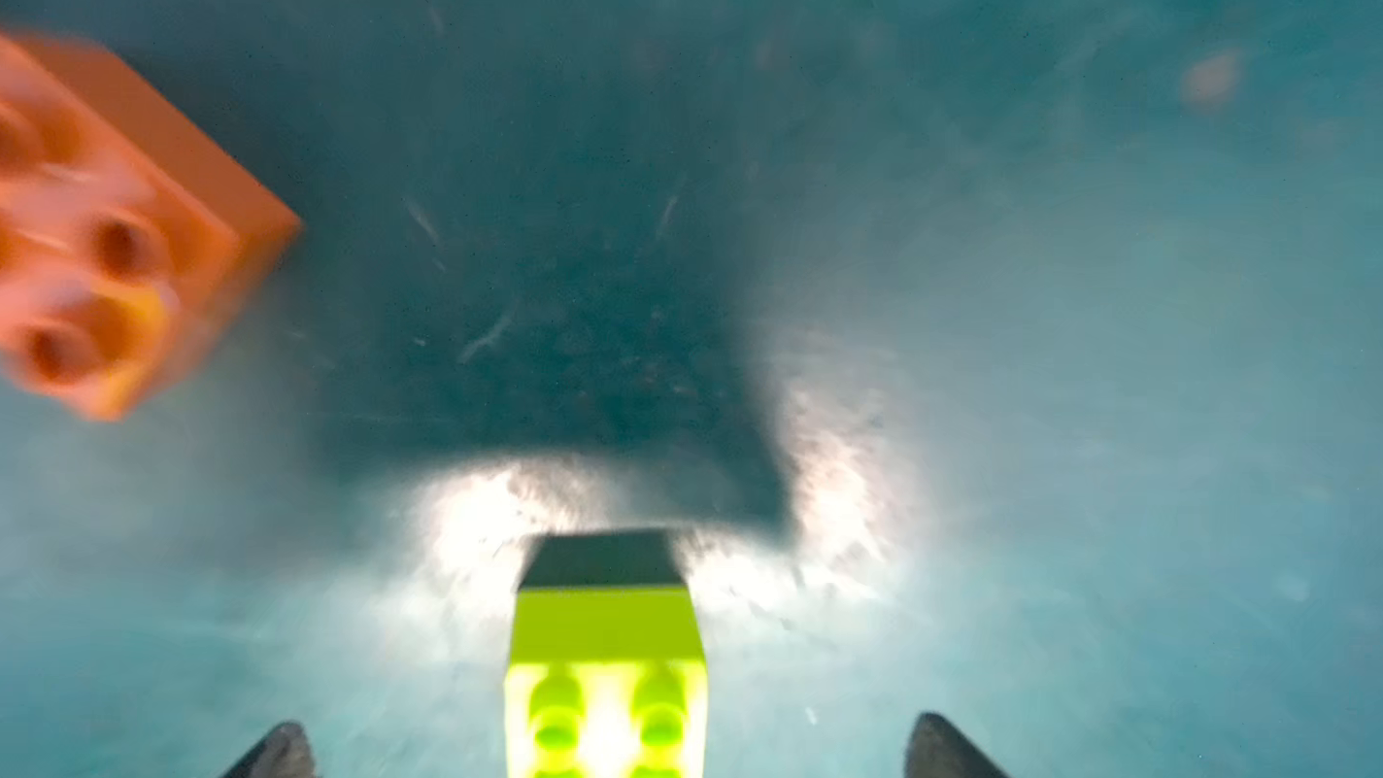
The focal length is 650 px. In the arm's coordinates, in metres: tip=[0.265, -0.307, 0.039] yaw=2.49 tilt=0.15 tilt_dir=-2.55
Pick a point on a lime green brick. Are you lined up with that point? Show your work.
Lime green brick: at (599, 638)
Going straight down, the gripper lands at: (609, 661)
Gap right in the image ≈ -0.001 m
Gap up in the image ≈ 0.000 m
Image right, in the arm's axes = (cos(yaw), sin(yaw)) = (cos(2.49), sin(2.49)) = (-0.795, 0.606)
Image up, in the arm's axes = (-sin(yaw), cos(yaw)) = (-0.606, -0.795)
Move = gap right × image right + gap up × image up = -0.001 × (-0.795, 0.606) + 0.000 × (-0.606, -0.795) = (0.001, -0.001) m
Target = tip + move = (0.265, -0.307) + (0.001, -0.001) = (0.266, -0.308) m
Distance to move = √(0.001² + (-0.001)²) = 0.001 m
Lined up (within 0.02 m)? 0.001 < 0.02, so yes
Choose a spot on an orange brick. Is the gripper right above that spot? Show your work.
Orange brick: at (68, 222)
Going straight down, the gripper lands at: (609, 661)
Gap right in the image ≈ -0.068 m
Gap up in the image ≈ 0.065 m
Image right, in the arm's axes = (cos(yaw), sin(yaw)) = (cos(2.49), sin(2.49)) = (-0.795, 0.606)
Image up, in the arm's axes = (-sin(yaw), cos(yaw)) = (-0.606, -0.795)
Move = gap right × image right + gap up × image up = -0.068 × (-0.795, 0.606) + 0.065 × (-0.606, -0.795) = (0.015, -0.093) m
Target = tip + move = (0.265, -0.307) + (0.015, -0.093) = (0.280, -0.400) m
Distance to move = √(0.015² + (-0.093)²) = 0.094 m
Lined up (within 0.02 m)? 0.094 ≥ 0.02, so no
